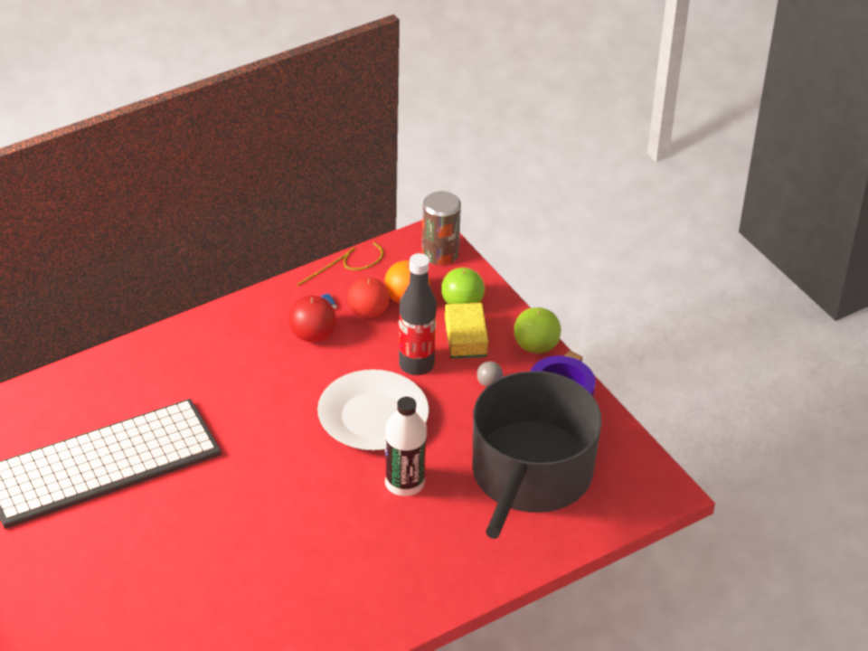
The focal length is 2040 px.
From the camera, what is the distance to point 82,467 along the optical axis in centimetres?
319.8

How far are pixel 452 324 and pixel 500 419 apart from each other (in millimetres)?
219

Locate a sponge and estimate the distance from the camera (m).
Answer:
[466,331], 3.412 m

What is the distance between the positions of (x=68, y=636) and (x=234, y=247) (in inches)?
37.39

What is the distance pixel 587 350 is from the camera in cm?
448.6

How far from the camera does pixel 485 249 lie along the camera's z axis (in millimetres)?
4718

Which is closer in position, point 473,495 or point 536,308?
point 473,495

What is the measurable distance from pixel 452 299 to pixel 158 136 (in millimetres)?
566

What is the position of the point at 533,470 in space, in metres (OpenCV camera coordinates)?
(0.152, 0.221, 3.105)

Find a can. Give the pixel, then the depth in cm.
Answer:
(441, 227), 351.7 cm

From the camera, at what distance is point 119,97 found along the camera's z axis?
16.716 ft

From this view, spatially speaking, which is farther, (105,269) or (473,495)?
(105,269)

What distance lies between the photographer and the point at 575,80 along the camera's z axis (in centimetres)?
519.0

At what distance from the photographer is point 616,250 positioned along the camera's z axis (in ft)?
15.50

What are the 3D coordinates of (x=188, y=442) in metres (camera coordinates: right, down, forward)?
(-0.390, 0.186, 3.242)

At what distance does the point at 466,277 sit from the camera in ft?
11.37

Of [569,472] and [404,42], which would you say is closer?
[569,472]

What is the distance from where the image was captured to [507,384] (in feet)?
10.63

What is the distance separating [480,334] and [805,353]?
1315 mm
